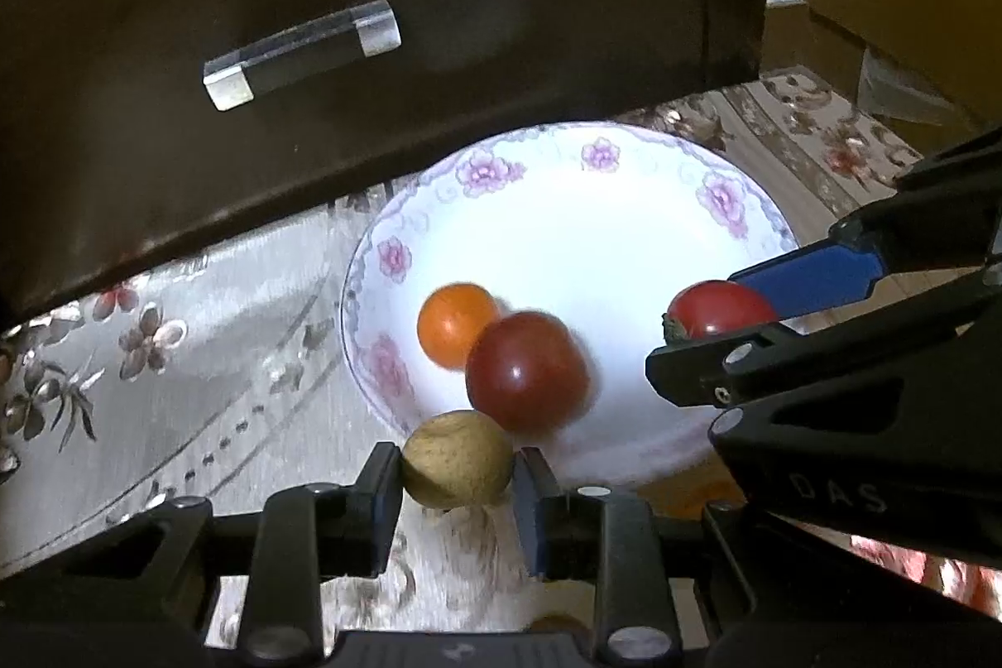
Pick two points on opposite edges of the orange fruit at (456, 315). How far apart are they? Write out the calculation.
True size ≈ 3.1 cm
Edge pixels: (429, 356), (477, 285)
Size in pixels = √((477 − 429)² + (356 − 285)²) = 86 px
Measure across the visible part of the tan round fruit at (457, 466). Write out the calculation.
True size ≈ 2.3 cm
Edge pixels: (452, 412), (462, 505)
Size in pixels = √((462 − 452)² + (505 − 412)²) = 94 px
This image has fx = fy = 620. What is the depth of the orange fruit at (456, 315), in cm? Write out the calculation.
Depth = focal length × true size ÷ size in pixels = 620 × 3.1 ÷ 86 = 22.3 cm
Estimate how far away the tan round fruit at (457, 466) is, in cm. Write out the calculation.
Depth = focal length × true size ÷ size in pixels = 620 × 2.3 ÷ 94 = 15.2 cm
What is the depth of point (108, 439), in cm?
24.9
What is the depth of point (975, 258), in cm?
10.3
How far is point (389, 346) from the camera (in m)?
0.233
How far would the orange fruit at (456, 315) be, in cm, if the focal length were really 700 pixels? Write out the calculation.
Depth = focal length × true size ÷ size in pixels = 700 × 3.1 ÷ 86 = 25.2 cm
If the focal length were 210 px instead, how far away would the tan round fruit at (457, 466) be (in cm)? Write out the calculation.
Depth = focal length × true size ÷ size in pixels = 210 × 2.3 ÷ 94 = 5.1 cm
